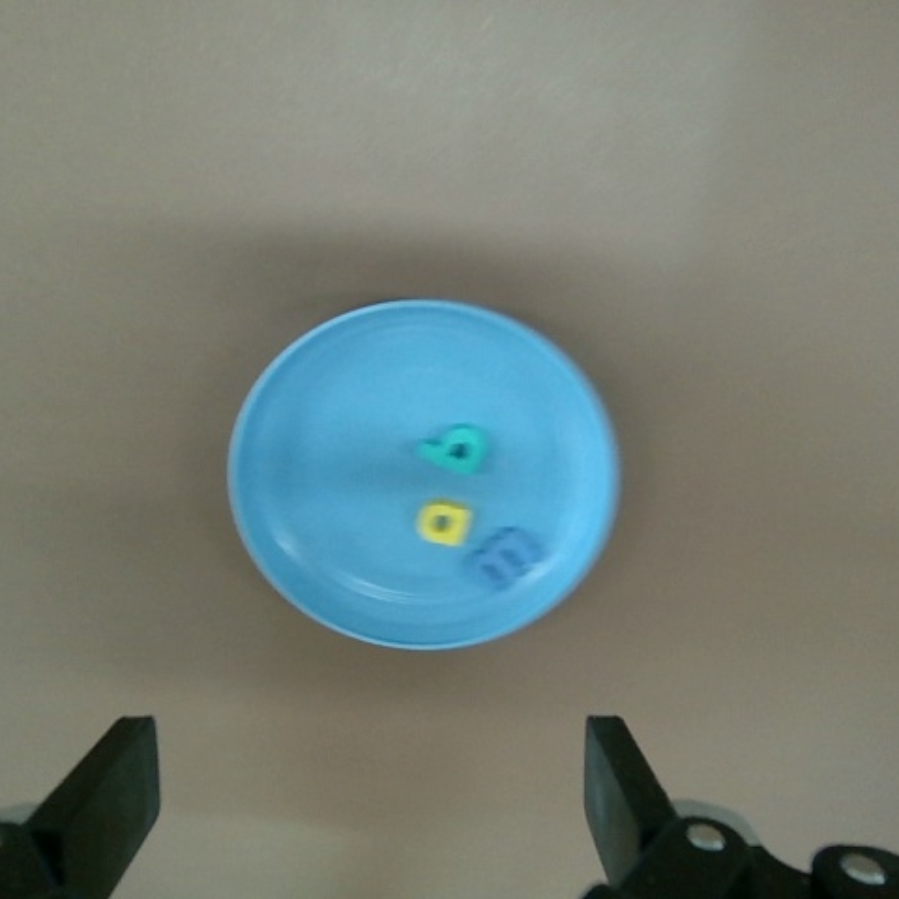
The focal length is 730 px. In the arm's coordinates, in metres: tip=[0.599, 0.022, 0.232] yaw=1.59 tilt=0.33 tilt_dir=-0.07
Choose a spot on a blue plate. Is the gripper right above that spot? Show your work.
Blue plate: at (317, 469)
Spot straight below the gripper: (412, 396)
Offset right in the image ~ -0.053 m
Offset up in the image ~ -0.040 m
Image right, in the arm's axes = (cos(yaw), sin(yaw)) = (cos(1.59), sin(1.59)) = (-0.019, 1.000)
Image up, in the arm's axes = (-sin(yaw), cos(yaw)) = (-1.000, -0.019)
Move = offset right * image right + offset up * image up = -0.053 * (-0.019, 1.000) + (-0.040) * (-1.000, -0.019) = (0.041, -0.052) m
New position = tip + move = (0.599, 0.022) + (0.041, -0.052) = (0.640, -0.030) m
Distance to move = sqrt(0.041**2 + (-0.052)**2) = 0.066 m
Lined up (within 0.02 m)? 0.066 >= 0.02, so no
